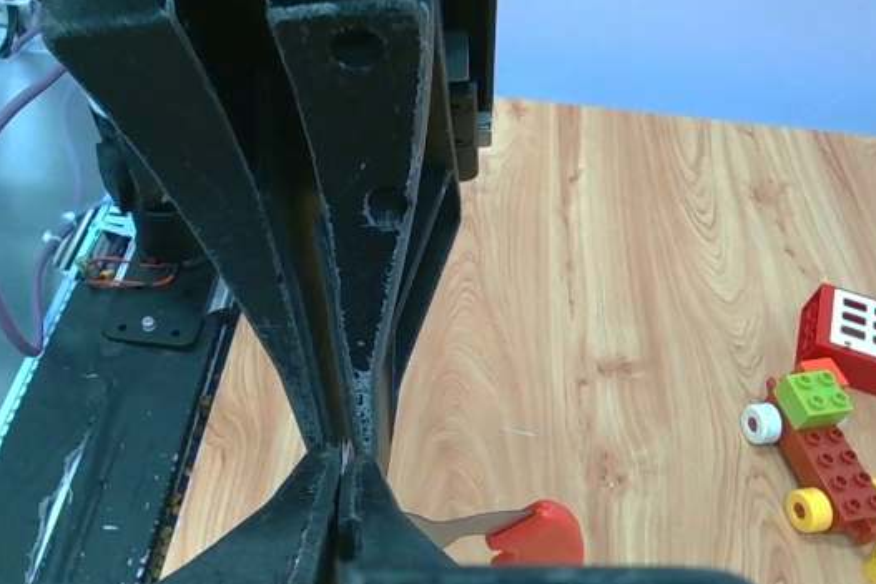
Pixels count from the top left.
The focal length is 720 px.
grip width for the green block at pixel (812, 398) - 4 cm.
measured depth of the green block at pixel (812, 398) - 45 cm.
